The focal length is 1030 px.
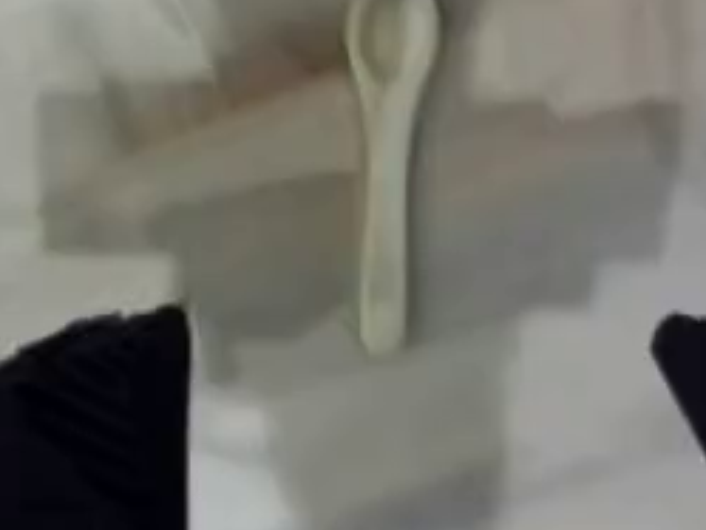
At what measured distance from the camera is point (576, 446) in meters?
0.35

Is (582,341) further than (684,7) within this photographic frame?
Yes

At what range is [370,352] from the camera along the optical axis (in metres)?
0.33

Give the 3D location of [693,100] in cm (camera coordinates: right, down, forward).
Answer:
(9.6, -4.7, 31.6)

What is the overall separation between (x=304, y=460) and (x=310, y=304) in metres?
0.06

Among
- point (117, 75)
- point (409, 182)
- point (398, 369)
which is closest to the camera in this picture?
point (117, 75)

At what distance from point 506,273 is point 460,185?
0.106 ft

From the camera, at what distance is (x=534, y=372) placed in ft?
1.11

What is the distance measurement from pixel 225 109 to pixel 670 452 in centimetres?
18.5

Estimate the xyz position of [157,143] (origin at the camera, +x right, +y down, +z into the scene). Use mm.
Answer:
(-57, -35, 295)

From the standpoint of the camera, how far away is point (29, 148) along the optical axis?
29.0cm

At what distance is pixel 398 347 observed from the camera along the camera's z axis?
32.9 centimetres

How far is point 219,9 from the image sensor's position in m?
0.28

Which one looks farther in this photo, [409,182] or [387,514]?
[387,514]

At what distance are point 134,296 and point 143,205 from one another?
0.095 ft

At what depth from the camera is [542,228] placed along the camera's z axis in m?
0.32

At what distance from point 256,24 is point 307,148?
0.04 meters

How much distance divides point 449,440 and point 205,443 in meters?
0.08

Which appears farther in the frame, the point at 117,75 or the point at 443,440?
the point at 443,440

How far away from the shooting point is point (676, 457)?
0.36m

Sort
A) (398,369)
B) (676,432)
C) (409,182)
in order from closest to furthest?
(409,182)
(398,369)
(676,432)

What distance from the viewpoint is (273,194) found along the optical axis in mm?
306

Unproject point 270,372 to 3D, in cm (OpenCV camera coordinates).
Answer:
(-2.6, 3.4, 32.5)
